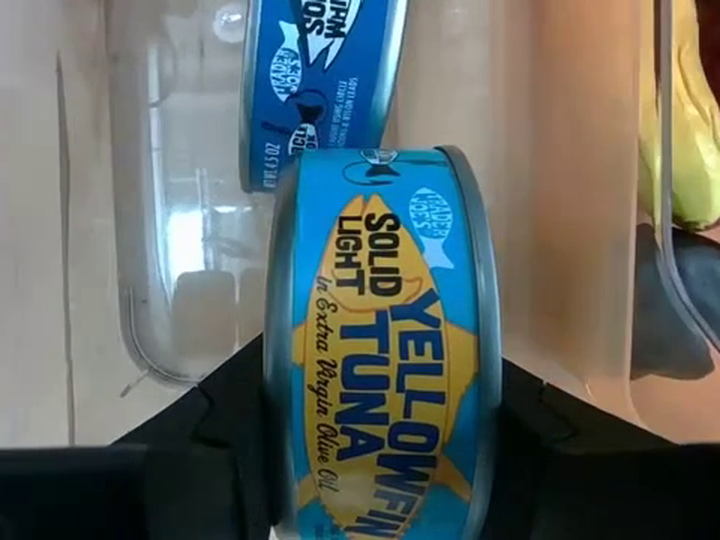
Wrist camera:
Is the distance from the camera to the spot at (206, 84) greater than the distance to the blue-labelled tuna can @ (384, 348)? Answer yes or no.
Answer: Yes
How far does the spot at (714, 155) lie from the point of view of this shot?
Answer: 0.163 meters
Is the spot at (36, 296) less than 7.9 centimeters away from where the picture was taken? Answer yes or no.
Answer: No
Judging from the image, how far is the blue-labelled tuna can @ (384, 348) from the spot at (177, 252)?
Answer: 0.139 meters
